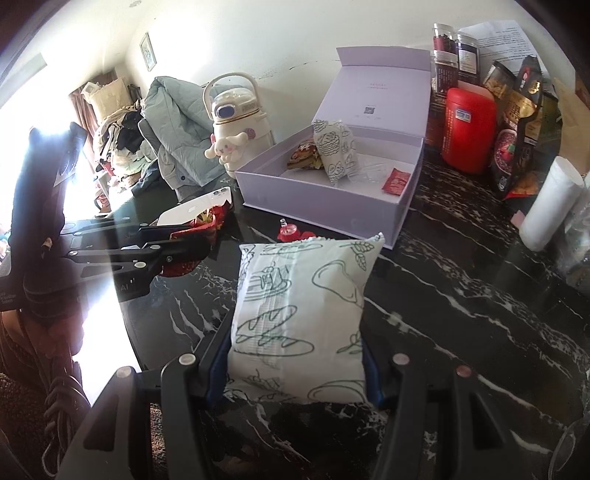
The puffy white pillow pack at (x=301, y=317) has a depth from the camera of 0.082 m.
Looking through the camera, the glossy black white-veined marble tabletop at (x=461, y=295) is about 0.177 m away.
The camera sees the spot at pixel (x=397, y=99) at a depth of 0.328 m.
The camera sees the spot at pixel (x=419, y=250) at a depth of 0.224 m.
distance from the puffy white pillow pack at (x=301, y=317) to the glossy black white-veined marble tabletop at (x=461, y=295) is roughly 0.189 m
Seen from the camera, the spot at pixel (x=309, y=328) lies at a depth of 0.080 m.
